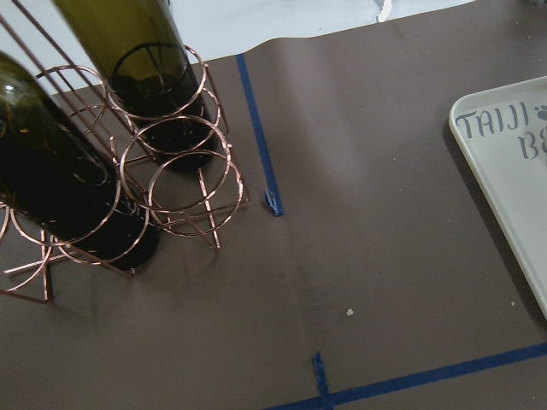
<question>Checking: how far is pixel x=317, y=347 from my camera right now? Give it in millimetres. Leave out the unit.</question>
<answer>358</answer>
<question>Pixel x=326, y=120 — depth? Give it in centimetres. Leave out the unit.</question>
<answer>44.8</answer>
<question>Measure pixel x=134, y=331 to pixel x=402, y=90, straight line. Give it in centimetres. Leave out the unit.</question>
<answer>38.3</answer>
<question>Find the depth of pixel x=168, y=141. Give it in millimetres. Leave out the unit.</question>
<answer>379</answer>
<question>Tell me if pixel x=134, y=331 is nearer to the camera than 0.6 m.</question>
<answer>Yes.</answer>
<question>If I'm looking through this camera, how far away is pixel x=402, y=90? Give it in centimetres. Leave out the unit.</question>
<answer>45.6</answer>
